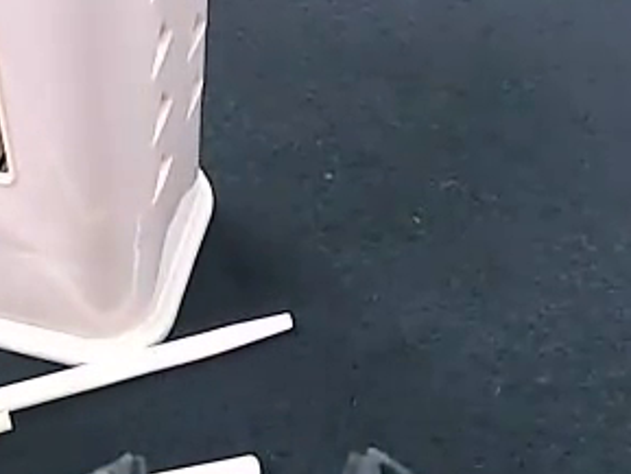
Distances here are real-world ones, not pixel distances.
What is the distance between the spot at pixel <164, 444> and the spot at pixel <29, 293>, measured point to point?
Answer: 4.8 cm
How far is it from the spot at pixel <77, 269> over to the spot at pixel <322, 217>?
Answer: 6.5 cm
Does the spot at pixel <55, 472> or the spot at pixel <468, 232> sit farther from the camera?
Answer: the spot at pixel <468, 232>
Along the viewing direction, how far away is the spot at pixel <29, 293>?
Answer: 22.0 cm
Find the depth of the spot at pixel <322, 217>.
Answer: 24.9 cm
